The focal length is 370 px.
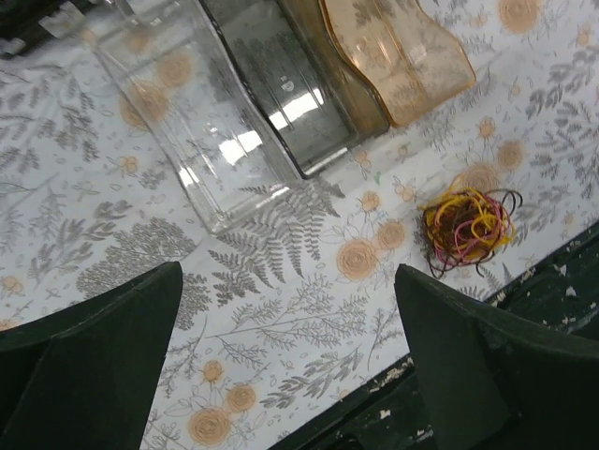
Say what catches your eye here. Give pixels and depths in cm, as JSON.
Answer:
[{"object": "knot", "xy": [466, 225], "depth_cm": 31.4}]

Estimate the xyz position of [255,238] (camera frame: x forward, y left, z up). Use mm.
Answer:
(340, 34, -9)

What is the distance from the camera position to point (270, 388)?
0.357 metres

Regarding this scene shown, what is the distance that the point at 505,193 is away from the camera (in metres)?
0.371

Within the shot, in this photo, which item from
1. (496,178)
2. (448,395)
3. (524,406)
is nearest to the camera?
(524,406)

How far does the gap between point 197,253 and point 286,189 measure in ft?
0.330

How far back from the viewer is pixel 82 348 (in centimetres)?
8.0

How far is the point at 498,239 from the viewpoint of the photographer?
31.2 centimetres

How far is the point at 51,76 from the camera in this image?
303 millimetres

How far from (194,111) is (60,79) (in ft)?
0.368

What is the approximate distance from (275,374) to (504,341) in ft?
1.023

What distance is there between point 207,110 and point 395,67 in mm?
179

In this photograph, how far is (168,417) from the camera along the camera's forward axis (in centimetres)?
34.6

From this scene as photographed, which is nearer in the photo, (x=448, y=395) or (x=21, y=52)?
(x=448, y=395)

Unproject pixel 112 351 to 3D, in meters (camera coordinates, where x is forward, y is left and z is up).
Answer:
(0.093, 0.046, -0.031)

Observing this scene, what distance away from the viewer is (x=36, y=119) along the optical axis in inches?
12.01

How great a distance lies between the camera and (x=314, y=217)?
346 mm

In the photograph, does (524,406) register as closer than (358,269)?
Yes
